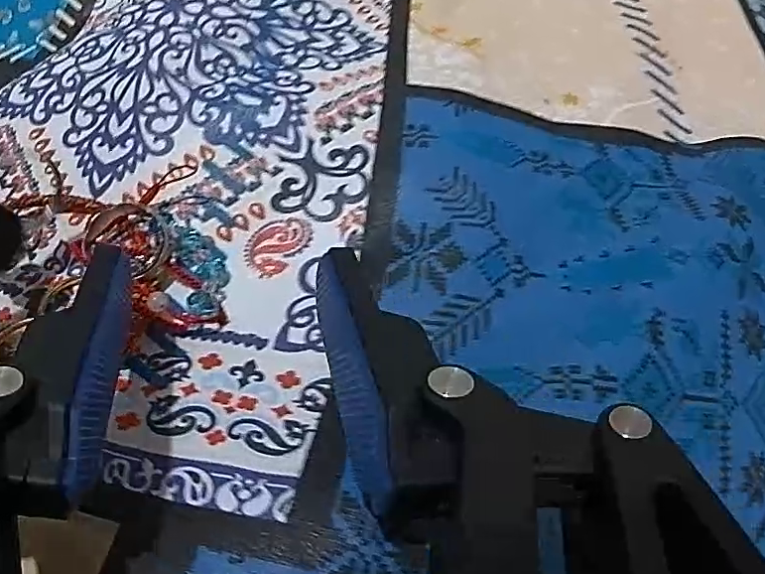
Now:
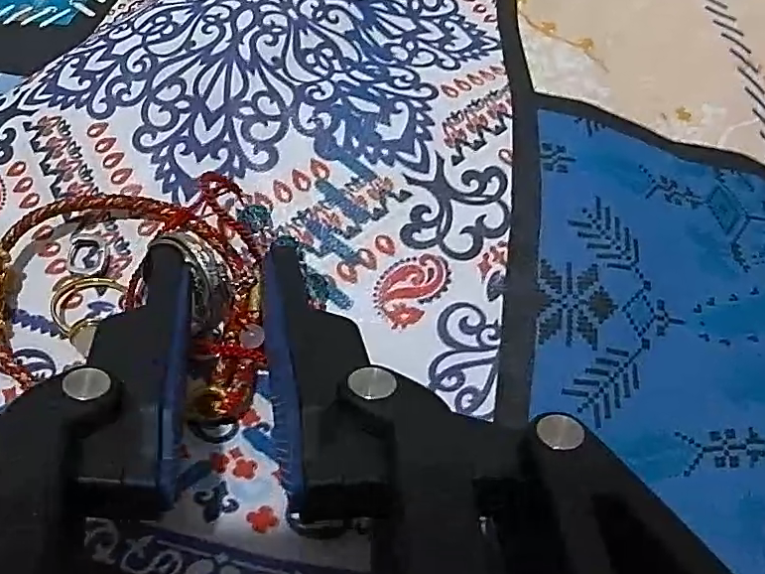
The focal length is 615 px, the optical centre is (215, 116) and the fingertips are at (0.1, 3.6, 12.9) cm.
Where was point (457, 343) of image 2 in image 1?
[313, 289]
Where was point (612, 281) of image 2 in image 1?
[465, 237]
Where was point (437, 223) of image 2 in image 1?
[302, 192]
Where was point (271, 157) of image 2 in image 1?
[167, 144]
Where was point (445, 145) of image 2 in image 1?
[315, 129]
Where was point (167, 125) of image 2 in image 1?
[88, 125]
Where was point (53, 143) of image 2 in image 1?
[2, 146]
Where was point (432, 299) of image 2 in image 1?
[295, 254]
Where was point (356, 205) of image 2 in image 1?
[235, 179]
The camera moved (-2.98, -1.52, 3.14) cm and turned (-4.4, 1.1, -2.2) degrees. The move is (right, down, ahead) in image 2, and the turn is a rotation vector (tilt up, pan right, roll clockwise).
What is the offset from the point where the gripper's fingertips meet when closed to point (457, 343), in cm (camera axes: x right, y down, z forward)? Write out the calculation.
Same point in image 1: (313, 289)
Lens distortion: too large to triangulate
Depth ≈ 11.0 cm
Right of the camera ≈ 4.8 cm
Down from the camera ≈ 4.5 cm
Offset = (right, down, depth) - fingertips = (4.8, 4.5, 11.0) - (0.1, 3.6, 12.9) = (4.7, 0.9, -1.9) cm
Would the fingertips close on that exact spot? maybe
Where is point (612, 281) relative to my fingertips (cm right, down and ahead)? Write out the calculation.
Same point in image 1: (465, 237)
Lens distortion: too large to triangulate
Depth ≈ 11.0 cm
Right of the camera ≈ 8.7 cm
Down from the camera ≈ 3.6 cm
Offset = (right, down, depth) - fingertips = (8.7, 3.6, 11.0) - (0.1, 3.6, 12.9) = (8.6, 0.0, -1.9) cm
Would the fingertips close on that exact spot? no
